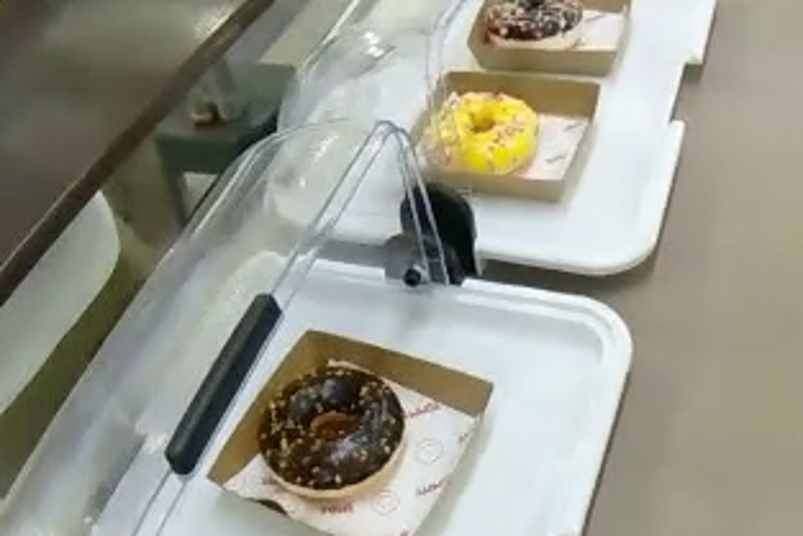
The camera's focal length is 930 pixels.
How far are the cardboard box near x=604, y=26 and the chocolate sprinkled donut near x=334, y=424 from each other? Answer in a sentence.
From the cardboard box near x=604, y=26 to the chocolate sprinkled donut near x=334, y=424 it is 51.9cm.
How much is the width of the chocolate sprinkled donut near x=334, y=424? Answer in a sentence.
A gripper closing on the chocolate sprinkled donut near x=334, y=424 needs an opening of about 9.3cm.
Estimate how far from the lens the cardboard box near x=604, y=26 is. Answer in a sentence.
The image puts the cardboard box near x=604, y=26 at a depth of 85.8cm.
